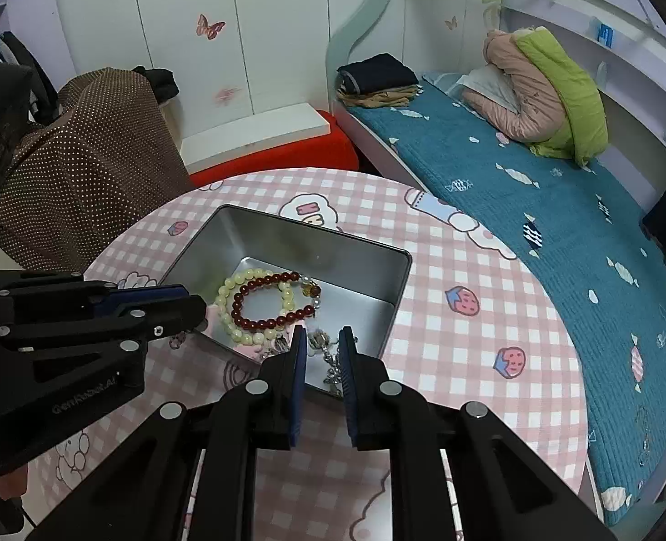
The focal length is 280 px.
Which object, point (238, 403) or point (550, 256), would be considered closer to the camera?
point (238, 403)

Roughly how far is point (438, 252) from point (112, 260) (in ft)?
1.188

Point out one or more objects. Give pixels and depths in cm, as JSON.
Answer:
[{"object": "table", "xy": [457, 259], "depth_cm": 24.1}, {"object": "small silver earring", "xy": [321, 343], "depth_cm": 20.1}]

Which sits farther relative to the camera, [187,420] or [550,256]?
[550,256]

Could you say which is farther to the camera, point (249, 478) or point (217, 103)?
point (217, 103)

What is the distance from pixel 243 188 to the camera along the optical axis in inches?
12.26

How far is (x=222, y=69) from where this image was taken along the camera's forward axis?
920mm

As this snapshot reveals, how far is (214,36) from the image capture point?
0.781 meters

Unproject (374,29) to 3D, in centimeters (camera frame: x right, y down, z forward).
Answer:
(21.3, -113.5, 95.1)

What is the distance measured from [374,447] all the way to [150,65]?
4.516ft

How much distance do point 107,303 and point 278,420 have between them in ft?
0.335

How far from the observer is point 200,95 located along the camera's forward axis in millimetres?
972

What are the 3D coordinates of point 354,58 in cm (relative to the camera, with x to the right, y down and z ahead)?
(11.4, -100.4, 105.8)

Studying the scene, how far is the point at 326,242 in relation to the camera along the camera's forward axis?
187 millimetres

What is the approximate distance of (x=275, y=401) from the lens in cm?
7.7

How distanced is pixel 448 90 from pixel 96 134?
4.841 ft

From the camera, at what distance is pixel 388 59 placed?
0.977 meters

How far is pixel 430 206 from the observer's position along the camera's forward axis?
28.0 cm
